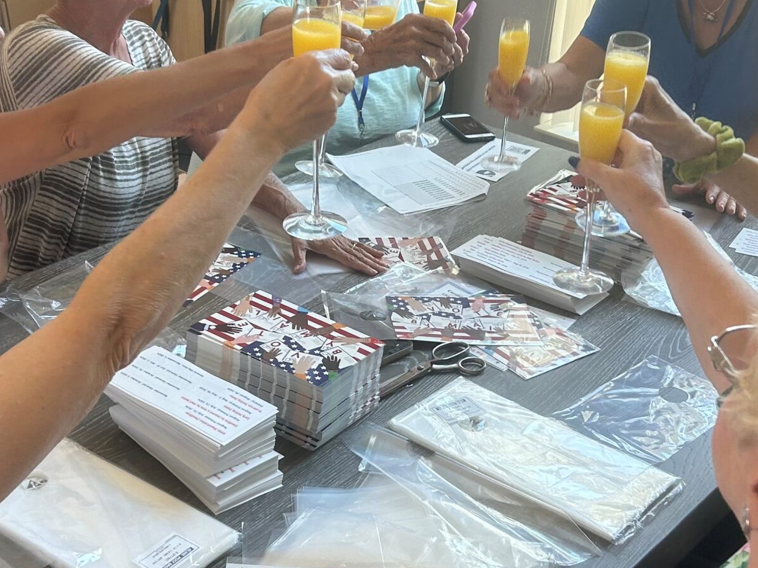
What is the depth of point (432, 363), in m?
1.801
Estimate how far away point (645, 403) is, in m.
1.710
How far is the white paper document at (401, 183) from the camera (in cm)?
250.2
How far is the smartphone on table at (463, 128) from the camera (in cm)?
283.6
